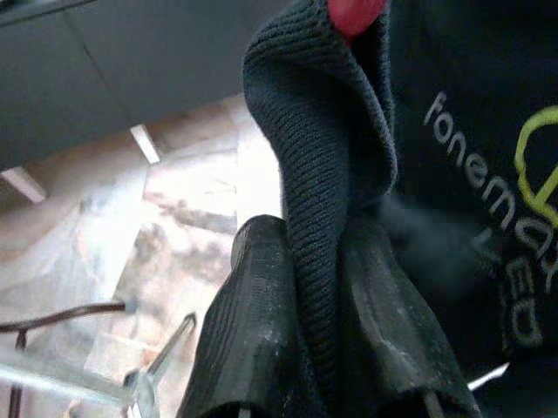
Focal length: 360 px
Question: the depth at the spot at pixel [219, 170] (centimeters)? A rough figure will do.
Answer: Depth: 118 centimeters.

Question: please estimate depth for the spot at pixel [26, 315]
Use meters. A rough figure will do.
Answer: Maybe 0.93 meters.

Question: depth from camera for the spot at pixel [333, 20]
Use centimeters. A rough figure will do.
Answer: The depth is 6 centimeters.

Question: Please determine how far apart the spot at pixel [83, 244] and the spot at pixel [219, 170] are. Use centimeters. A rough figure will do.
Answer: Best guess: 47 centimeters.

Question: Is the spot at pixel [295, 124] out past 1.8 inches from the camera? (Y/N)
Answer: Y

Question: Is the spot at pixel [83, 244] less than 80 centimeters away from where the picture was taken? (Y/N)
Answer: N

